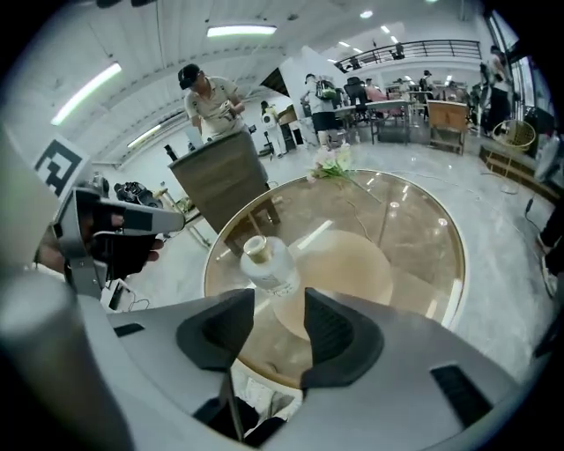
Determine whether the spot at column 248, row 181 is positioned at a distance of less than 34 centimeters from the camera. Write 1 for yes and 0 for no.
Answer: 0
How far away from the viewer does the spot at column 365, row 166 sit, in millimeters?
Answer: 1421 millimeters
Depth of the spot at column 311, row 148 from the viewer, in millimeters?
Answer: 3073 millimeters
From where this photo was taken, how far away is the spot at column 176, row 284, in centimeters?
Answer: 100 centimeters
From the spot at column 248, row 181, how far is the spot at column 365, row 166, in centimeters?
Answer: 146 centimeters
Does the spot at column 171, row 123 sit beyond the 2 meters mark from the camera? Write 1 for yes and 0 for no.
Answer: 1
